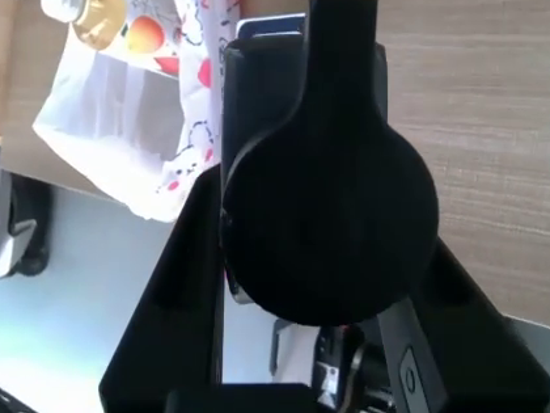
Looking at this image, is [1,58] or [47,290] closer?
[1,58]

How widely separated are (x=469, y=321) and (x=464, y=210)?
0.274 meters

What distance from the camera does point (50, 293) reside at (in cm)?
202.2

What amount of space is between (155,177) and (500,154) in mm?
348

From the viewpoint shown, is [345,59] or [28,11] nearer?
[345,59]

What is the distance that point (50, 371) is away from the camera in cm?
197.8

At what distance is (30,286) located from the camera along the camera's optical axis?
213.2 centimetres

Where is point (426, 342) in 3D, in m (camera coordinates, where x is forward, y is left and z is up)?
(0.076, -0.026, -0.024)

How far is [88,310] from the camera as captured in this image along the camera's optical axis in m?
1.840

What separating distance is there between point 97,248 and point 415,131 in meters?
1.744

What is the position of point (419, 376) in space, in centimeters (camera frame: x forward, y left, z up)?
(7.8, -2.6, -3.1)

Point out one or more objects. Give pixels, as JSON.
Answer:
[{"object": "dark container", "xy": [321, 216]}, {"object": "scanner", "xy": [269, 26]}]

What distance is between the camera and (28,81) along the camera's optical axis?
773 mm

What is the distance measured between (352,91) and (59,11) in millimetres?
388

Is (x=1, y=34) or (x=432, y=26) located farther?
(x=1, y=34)

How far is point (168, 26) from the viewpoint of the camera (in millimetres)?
433

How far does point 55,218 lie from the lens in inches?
80.66

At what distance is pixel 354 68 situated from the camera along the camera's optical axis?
0.071 metres
